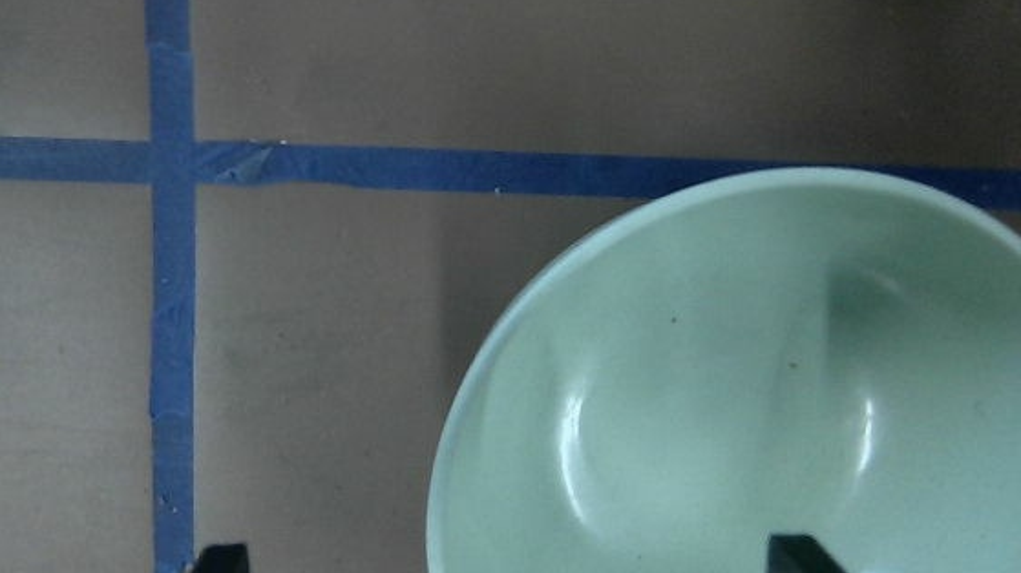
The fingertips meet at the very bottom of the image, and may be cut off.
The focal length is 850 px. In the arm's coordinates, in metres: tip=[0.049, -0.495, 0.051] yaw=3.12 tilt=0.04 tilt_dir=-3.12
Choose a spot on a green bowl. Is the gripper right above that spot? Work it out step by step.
Green bowl: pixel (778, 351)
Going straight down, the gripper lands at: (492, 514)
Gap right in the image ≈ 0.071 m
Gap up in the image ≈ 0.028 m
Image right, in the arm's axes = (cos(yaw), sin(yaw)) = (cos(3.12), sin(3.12)) = (-1.000, 0.022)
Image up, in the arm's axes = (-sin(yaw), cos(yaw)) = (-0.022, -1.000)
Move = gap right · image right + gap up · image up = 0.071 · (-1.000, 0.022) + 0.028 · (-0.022, -1.000) = (-0.072, -0.026) m
New position = tip + move = (0.049, -0.495) + (-0.072, -0.026) = (-0.023, -0.521) m
Distance to move = √((-0.072)² + (-0.026)²) = 0.077 m
Lined up (within 0.02 m)? 0.077 ≥ 0.02, so no
